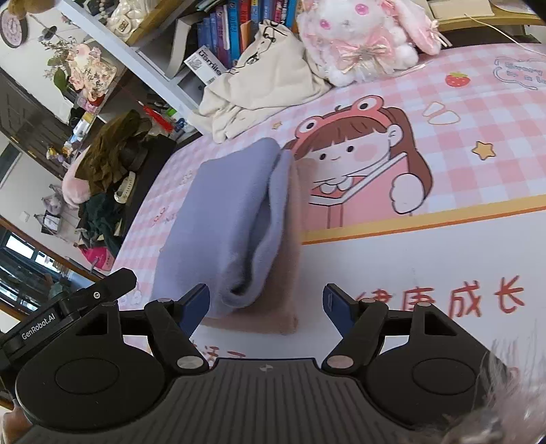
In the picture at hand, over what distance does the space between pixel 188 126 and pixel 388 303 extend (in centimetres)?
71.6

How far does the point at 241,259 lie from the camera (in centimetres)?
20.3

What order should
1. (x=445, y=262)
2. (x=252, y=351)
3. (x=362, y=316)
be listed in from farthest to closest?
(x=252, y=351) > (x=445, y=262) > (x=362, y=316)

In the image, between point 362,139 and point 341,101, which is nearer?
point 362,139

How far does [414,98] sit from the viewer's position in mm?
252

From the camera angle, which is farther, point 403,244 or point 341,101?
point 341,101

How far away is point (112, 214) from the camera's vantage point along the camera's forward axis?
68.4 cm

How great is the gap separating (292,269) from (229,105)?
16.43 inches

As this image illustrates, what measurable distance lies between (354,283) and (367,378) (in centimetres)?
15.6

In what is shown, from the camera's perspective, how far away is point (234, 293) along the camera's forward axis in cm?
18.1

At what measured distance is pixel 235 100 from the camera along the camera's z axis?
471 mm

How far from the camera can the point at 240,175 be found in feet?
0.93

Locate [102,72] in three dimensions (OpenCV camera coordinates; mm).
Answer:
(-431, -416, 487)

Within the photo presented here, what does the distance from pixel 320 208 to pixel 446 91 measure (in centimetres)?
22.9

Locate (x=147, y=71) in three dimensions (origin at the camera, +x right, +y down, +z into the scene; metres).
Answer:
(-0.274, -0.367, 0.473)

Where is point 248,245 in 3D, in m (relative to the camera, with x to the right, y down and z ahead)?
(-0.013, 0.015, 0.217)

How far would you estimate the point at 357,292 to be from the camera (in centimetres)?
19.0

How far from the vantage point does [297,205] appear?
0.805 feet

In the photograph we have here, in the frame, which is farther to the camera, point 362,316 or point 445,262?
point 445,262

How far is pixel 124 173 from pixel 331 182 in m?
0.66

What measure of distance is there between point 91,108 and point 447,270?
107.0 cm

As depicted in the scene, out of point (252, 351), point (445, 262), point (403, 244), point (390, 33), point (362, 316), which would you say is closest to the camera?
point (362, 316)

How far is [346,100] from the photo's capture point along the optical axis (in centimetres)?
33.3
